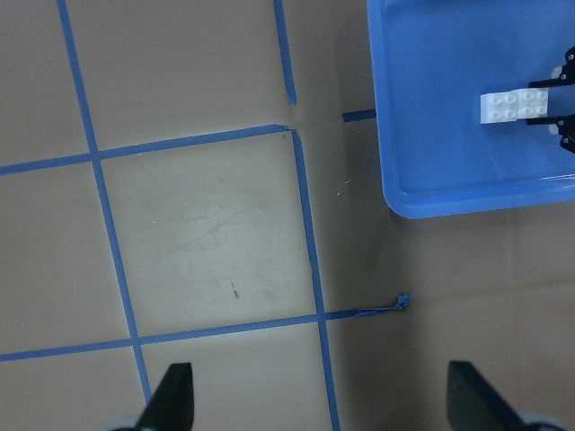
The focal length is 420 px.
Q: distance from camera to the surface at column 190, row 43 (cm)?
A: 47.1 centimetres.
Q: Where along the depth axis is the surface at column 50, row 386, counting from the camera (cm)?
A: 55.1 centimetres.
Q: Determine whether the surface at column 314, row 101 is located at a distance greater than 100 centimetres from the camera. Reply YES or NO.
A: NO.
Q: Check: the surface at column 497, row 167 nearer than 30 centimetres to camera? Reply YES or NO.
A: NO.
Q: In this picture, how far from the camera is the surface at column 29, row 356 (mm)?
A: 544 millimetres.
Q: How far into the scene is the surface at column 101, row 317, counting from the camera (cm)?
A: 53.2 centimetres.
